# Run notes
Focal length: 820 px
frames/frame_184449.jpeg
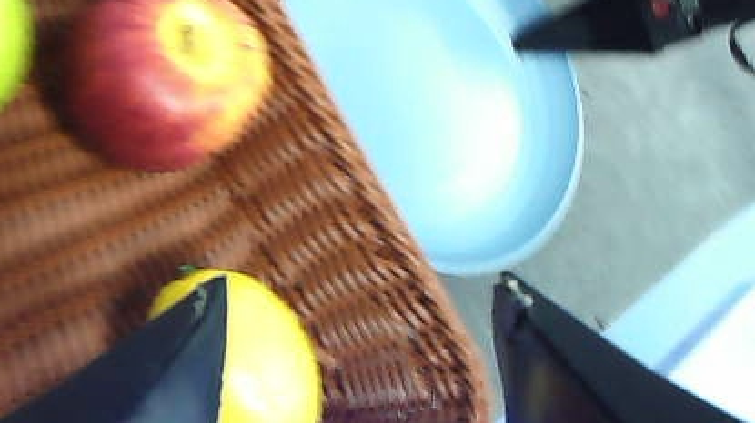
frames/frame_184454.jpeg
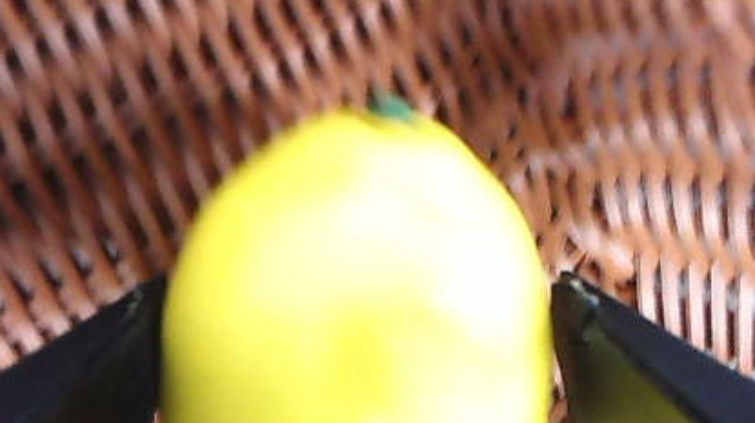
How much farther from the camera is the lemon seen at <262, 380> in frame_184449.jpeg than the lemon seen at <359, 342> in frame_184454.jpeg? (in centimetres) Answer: 17.5
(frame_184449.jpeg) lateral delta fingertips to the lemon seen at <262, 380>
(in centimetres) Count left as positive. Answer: +3.4
